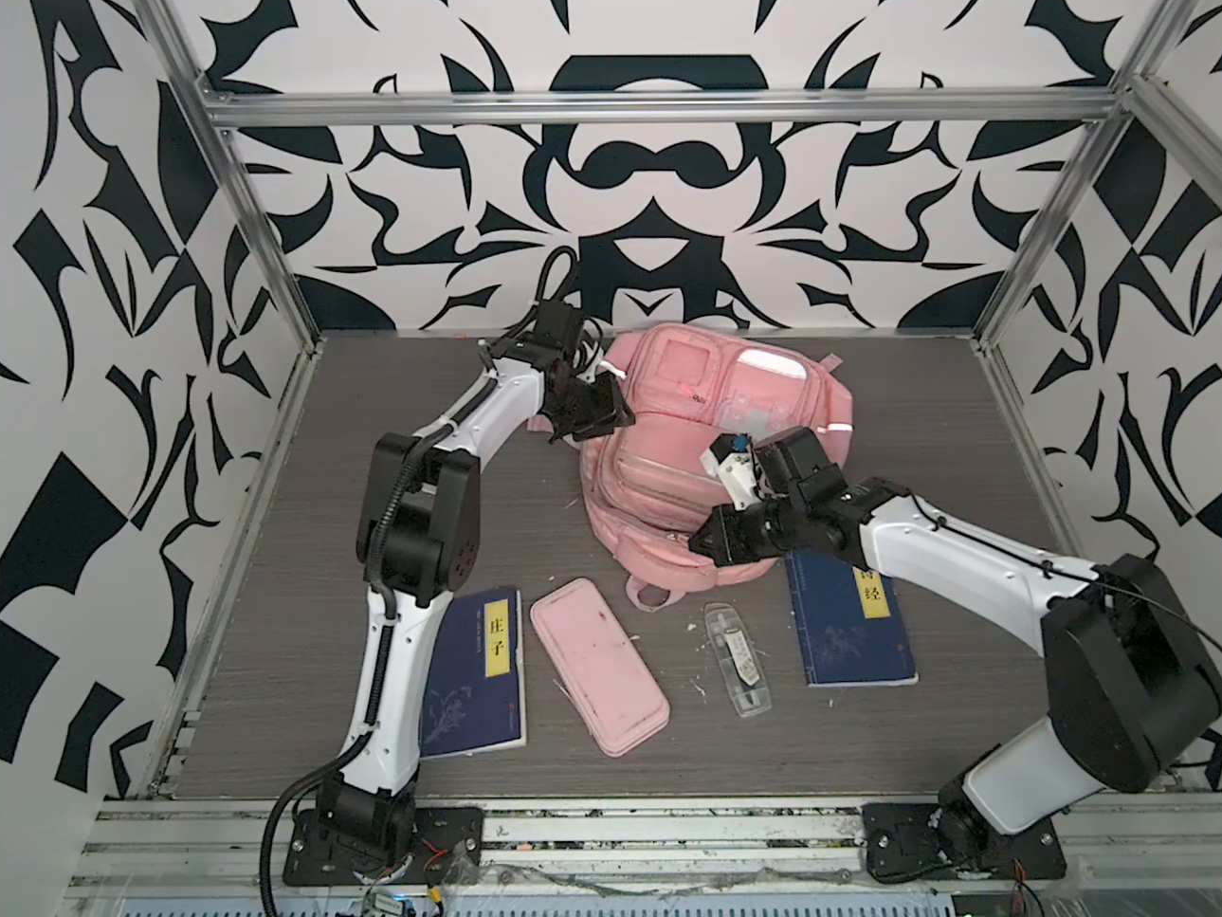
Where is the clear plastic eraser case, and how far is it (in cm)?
(741, 666), 86.5 cm
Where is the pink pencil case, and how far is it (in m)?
(574, 623), 0.893 m
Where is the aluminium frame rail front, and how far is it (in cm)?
(129, 841), 76.7 cm
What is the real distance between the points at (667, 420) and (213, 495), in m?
0.632
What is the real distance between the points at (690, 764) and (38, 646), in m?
0.681
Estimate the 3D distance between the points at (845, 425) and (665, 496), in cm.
31.3
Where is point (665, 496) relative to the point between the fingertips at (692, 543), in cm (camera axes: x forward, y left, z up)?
8.4, 2.8, 4.8
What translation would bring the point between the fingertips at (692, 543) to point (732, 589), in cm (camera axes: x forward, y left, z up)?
4.9, -5.7, -6.8
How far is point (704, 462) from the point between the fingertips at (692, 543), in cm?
10.7
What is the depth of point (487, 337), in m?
1.248
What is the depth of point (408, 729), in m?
0.666
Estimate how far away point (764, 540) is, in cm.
76.9
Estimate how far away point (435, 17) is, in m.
0.880
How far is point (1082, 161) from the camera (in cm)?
101.6
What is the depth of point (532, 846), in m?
0.766
